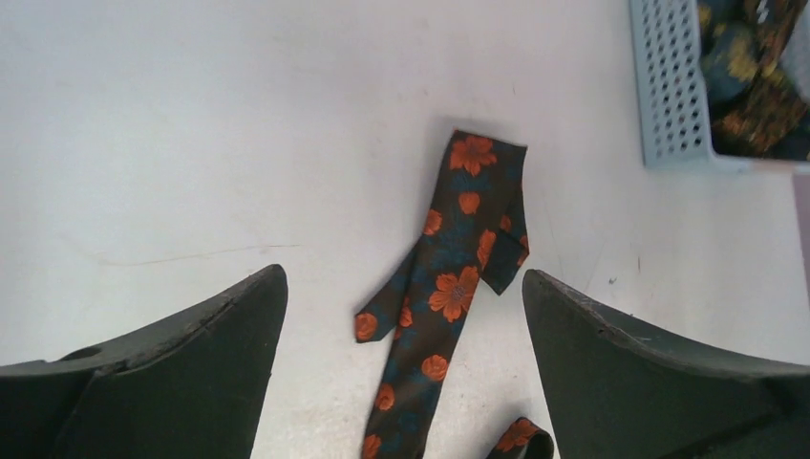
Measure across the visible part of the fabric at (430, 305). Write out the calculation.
True span ~ 28.0 cm
Endpoints: (366, 429), (515, 145)
Span in the image = sqrt((515 - 366)**2 + (429 - 145)**2) = 321 px
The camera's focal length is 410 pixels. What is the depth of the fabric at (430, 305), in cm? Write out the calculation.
Distance from the camera = focal length * true span / span in the image = 410 * 28.0 / 321 = 35.8 cm
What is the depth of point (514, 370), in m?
0.411
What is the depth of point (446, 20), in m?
0.423
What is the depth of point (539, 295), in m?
0.131
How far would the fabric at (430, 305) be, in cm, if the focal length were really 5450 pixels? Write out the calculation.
Distance from the camera = focal length * true span / span in the image = 5450 * 28.0 / 321 = 475.4 cm
